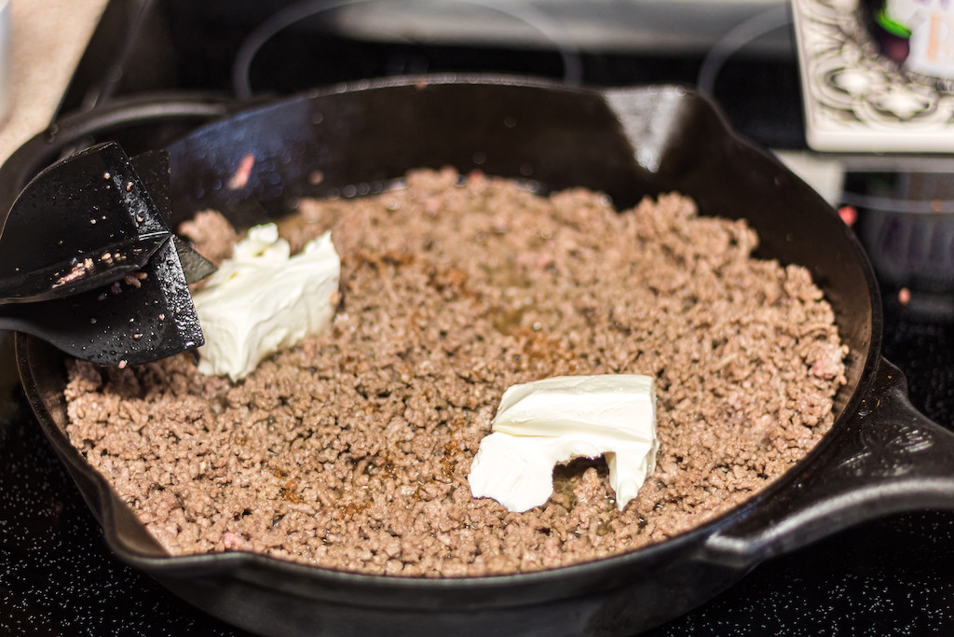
**Width across the white cream cheese chunk at pixel (566, 437), please. In centimeters, please. Leave out the unit.**
6.0

**Estimate the distance between the camera and the white cream cheese chunk at pixel (566, 437). In centimeters, please. Leave out the unit.**
40.4

